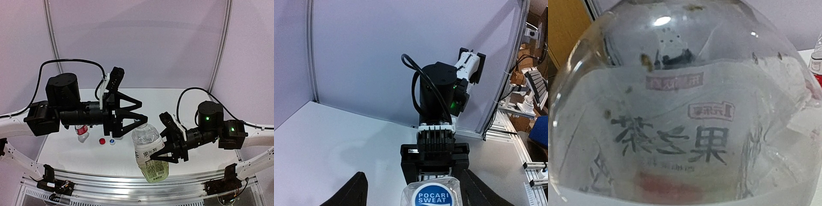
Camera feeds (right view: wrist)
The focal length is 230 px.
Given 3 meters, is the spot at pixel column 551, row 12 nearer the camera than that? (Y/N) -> Y
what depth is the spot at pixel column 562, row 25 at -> 131.0 centimeters
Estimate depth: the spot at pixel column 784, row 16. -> 64.1 centimeters
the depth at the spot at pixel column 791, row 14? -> 63.4 centimeters
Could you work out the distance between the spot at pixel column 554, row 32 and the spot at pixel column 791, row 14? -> 143.6 centimeters
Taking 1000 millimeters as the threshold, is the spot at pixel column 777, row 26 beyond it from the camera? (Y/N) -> N
